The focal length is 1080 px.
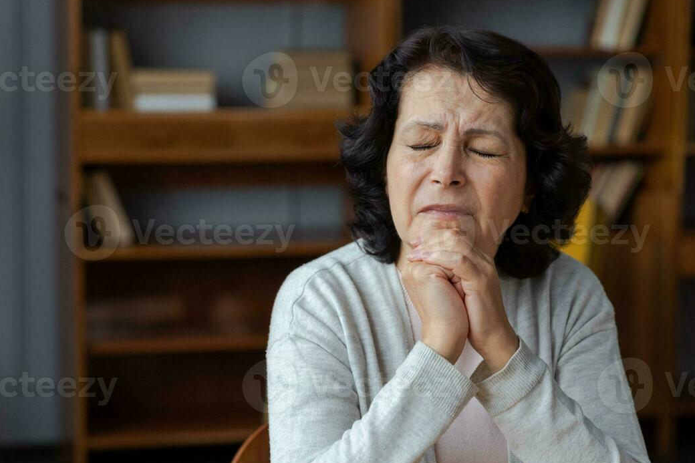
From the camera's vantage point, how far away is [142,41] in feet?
12.9

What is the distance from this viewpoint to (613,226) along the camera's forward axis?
4.12 metres

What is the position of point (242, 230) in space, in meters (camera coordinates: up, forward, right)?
(0.01, 4.05, -0.40)

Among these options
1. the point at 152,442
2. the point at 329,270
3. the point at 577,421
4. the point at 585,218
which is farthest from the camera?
the point at 152,442

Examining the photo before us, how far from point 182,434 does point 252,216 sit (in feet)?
2.85

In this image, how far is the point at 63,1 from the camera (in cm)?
358

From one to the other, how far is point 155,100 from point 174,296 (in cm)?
79

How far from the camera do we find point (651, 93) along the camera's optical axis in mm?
4062

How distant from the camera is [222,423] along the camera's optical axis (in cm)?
384

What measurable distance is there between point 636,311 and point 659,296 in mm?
107

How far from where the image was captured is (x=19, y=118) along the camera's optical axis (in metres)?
3.89

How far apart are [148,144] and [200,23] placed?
652mm

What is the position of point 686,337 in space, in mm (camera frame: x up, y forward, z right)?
(-442, 4539, 1418)

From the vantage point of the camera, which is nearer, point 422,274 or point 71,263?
point 422,274

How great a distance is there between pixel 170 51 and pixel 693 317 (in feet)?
7.90

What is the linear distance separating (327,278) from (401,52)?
0.32 m

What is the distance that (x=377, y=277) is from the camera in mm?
1502

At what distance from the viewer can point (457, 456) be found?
4.60 ft

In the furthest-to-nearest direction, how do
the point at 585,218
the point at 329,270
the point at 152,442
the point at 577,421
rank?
the point at 152,442
the point at 585,218
the point at 329,270
the point at 577,421

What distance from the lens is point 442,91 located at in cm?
142

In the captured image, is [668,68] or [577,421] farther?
[668,68]

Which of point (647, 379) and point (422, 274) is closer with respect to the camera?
point (422, 274)

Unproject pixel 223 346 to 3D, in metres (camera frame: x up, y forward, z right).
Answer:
(-0.40, 3.70, -0.43)
